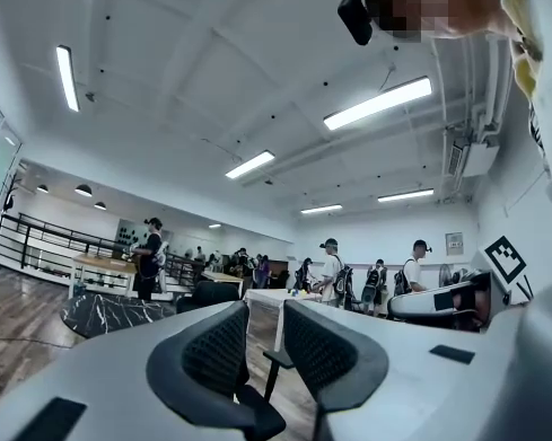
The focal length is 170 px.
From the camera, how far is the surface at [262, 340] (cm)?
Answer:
It's roughly 289.3cm from the lens.
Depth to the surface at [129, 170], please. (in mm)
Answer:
The camera is 3203mm from the surface at [129, 170].
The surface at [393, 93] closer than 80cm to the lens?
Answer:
No
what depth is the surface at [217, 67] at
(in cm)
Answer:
Roughly 219.1cm from the viewpoint.
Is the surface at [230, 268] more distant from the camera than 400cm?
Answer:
Yes
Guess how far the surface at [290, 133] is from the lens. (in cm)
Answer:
That's 358.7cm.
